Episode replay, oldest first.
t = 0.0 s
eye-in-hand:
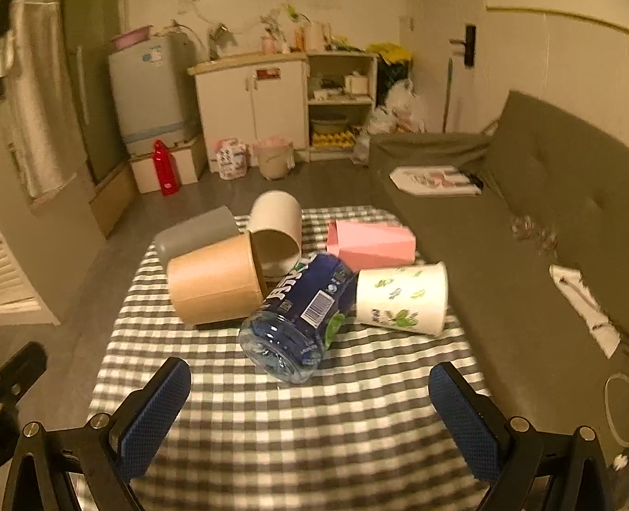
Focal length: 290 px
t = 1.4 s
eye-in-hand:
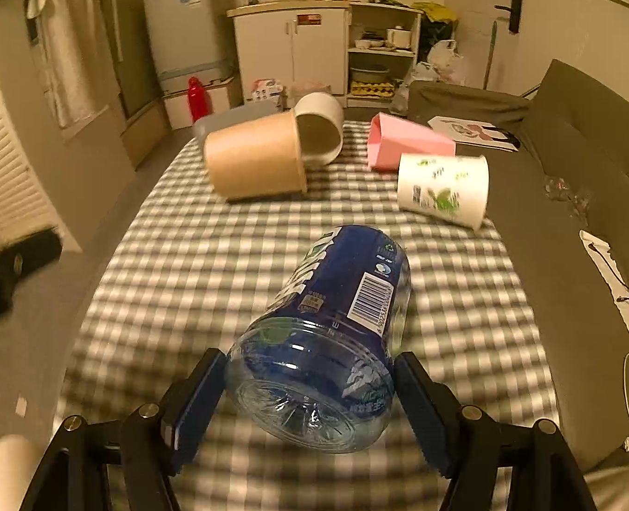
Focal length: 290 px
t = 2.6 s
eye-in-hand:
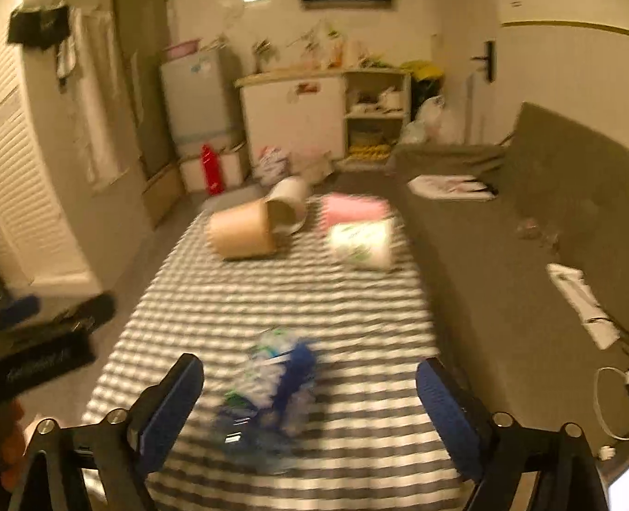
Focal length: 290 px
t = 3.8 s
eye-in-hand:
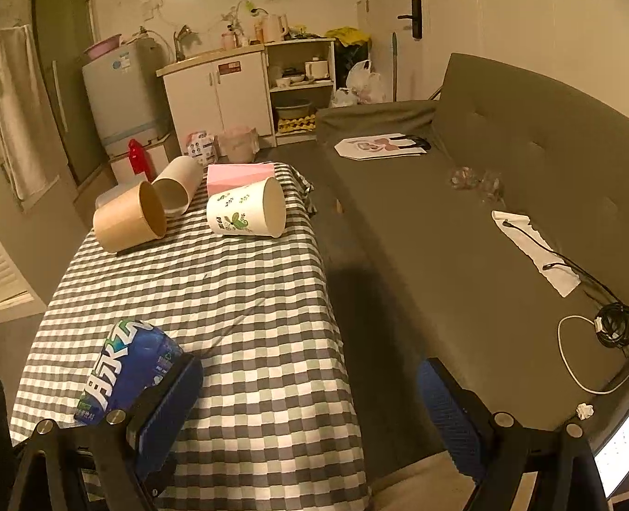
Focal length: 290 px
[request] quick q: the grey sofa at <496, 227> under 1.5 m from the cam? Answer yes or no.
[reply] yes
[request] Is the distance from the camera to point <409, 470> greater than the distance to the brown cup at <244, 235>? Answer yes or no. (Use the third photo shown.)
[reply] no
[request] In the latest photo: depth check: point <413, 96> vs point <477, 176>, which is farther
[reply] point <413, 96>
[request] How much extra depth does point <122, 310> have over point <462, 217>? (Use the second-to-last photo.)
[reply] roughly 0.168 m
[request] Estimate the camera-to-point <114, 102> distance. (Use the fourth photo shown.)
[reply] roughly 1.386 m
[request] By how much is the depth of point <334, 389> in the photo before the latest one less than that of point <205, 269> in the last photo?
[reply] 0.057 m
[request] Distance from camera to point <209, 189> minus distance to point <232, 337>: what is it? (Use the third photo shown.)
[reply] roughly 1.678 m
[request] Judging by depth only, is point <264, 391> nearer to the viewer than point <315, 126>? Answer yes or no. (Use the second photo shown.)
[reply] yes
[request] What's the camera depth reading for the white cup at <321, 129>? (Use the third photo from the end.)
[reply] roughly 0.318 m
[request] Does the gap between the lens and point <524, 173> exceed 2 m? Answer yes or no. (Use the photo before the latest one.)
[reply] no
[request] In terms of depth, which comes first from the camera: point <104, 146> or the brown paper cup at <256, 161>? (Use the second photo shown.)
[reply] the brown paper cup at <256, 161>
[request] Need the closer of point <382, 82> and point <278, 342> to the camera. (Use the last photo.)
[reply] point <278, 342>
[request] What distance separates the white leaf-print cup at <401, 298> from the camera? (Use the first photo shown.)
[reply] roughly 0.242 m
